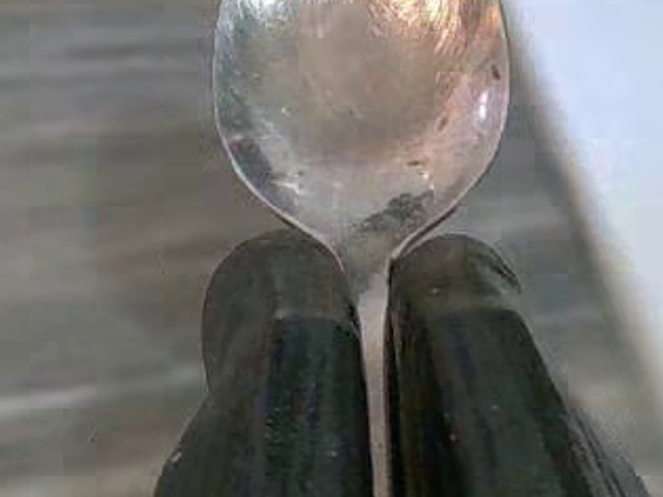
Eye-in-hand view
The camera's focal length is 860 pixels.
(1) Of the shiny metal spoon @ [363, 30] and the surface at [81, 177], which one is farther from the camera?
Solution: The surface at [81, 177]
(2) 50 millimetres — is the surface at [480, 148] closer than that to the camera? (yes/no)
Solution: No
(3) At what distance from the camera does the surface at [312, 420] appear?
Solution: Approximately 65 millimetres
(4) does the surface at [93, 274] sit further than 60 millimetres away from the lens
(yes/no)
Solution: Yes
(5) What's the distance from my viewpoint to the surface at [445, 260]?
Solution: Approximately 87 millimetres
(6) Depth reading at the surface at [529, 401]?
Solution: Approximately 67 millimetres
